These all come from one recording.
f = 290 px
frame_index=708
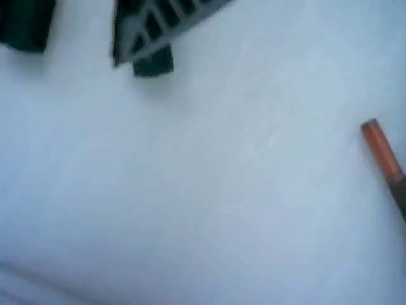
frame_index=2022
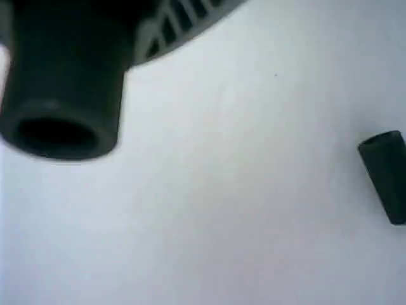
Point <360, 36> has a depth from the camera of 26.8 cm.
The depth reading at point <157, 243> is 25.5 cm.
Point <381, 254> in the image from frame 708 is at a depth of 27.8 cm.
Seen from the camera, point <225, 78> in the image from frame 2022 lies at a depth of 26.6 cm.
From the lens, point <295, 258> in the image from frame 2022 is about 25.5 cm away.
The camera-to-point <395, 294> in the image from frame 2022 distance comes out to 25.3 cm.
